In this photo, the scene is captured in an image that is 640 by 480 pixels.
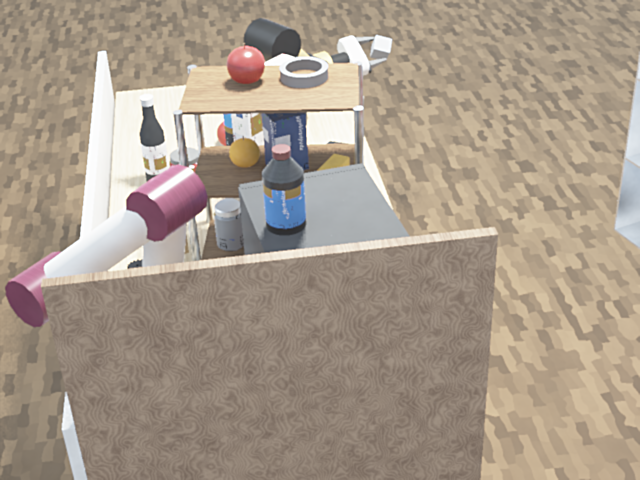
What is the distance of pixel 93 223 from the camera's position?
6.990 ft

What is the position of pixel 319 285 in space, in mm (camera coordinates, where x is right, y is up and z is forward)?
(-1, -68, 1512)

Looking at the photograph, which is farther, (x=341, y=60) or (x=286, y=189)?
(x=341, y=60)

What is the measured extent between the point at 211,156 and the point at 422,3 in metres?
3.170

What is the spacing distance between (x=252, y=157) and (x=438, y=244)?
0.693 metres

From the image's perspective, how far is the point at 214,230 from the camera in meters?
2.271

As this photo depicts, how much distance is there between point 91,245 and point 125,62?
121.82 inches

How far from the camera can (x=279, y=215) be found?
1.687 meters

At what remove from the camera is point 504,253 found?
127.39 inches

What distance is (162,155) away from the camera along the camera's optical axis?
2408 mm

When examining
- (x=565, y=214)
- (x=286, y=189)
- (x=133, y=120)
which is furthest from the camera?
(x=565, y=214)

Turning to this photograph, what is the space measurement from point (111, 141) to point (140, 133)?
1.205ft

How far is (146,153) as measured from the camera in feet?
7.866

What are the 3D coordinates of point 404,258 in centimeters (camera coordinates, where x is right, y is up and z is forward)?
(12.7, -2.8, 150.7)

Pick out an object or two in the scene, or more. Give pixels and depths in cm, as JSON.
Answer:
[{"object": "bottle", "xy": [284, 193], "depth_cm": 166.2}, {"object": "cube", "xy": [380, 47], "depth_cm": 283.0}]

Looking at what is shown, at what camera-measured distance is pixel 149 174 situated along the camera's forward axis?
2.430 metres

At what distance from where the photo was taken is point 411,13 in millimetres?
4971

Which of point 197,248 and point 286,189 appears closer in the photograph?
point 286,189
